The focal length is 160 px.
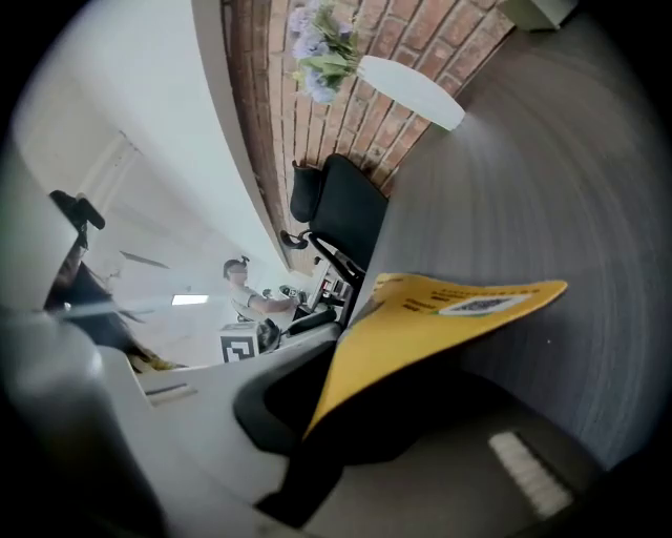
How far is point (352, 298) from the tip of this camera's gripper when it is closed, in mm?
755

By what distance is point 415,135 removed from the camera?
1.219 feet

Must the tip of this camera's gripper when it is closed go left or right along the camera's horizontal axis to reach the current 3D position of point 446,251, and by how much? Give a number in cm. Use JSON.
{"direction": "right", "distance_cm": 12.9}

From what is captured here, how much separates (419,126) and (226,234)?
2.999 meters

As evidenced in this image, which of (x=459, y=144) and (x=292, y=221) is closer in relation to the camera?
(x=459, y=144)

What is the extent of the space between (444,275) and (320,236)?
82.9 centimetres

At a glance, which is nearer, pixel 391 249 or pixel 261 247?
pixel 391 249

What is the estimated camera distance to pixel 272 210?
1.240m

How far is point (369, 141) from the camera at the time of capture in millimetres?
454

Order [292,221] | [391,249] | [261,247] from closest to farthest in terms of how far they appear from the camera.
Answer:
1. [391,249]
2. [292,221]
3. [261,247]

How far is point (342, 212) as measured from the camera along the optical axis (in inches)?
27.46

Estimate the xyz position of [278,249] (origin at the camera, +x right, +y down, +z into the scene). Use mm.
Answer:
(-870, -232, 2172)

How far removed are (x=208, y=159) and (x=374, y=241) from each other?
0.949 meters

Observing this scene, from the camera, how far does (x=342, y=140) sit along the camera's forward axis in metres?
0.484

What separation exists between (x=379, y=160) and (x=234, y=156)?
24.82 inches

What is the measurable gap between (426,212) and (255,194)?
1.049 m

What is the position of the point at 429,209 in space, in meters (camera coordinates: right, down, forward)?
(0.143, -0.089, 0.225)

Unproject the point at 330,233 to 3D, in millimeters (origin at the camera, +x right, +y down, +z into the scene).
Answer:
(-52, -176, 858)

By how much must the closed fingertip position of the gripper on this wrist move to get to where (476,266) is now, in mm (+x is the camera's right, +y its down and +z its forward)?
(128, -52, 9)

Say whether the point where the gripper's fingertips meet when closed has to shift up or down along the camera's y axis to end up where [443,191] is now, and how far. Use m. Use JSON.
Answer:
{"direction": "up", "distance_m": 0.165}

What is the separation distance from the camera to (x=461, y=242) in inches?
5.61

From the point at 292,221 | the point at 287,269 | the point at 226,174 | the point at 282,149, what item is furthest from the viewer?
the point at 287,269

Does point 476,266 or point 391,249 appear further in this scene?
point 391,249

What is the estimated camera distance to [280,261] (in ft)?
8.964

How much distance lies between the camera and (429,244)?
19.6 centimetres

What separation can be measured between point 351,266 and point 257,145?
2.960ft

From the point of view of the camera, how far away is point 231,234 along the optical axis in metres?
2.138
